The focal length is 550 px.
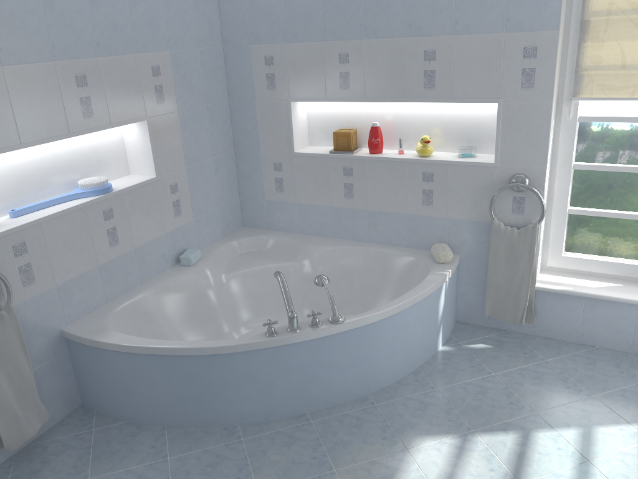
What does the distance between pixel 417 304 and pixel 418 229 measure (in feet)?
2.08

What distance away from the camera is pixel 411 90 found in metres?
3.06

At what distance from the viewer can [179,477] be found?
2.34 meters

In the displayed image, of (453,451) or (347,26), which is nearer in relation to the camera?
(453,451)

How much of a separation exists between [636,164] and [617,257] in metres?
0.53

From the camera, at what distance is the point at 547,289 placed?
305 centimetres

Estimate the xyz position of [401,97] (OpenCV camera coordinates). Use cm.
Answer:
(46, -79, 310)

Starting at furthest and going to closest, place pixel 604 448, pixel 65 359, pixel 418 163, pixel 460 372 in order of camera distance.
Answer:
pixel 418 163, pixel 460 372, pixel 65 359, pixel 604 448

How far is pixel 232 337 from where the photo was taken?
331 cm

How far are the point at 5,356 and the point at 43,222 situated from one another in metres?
0.60

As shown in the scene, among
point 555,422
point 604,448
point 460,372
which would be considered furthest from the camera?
point 460,372

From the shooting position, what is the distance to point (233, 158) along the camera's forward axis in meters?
3.75

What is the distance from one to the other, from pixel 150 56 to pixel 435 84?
1.55 meters

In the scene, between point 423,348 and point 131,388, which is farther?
point 423,348

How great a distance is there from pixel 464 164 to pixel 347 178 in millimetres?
725

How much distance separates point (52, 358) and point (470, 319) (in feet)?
7.61

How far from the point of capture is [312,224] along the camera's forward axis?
3668mm

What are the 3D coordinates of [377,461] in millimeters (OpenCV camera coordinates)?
(251, 948, 2359)

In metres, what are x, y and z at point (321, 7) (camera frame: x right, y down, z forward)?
(0.01, -1.32, 3.13)

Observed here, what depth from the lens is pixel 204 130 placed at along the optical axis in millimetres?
3446

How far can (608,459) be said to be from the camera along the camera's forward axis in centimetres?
230

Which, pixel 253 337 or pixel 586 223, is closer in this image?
pixel 253 337

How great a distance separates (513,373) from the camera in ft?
9.47
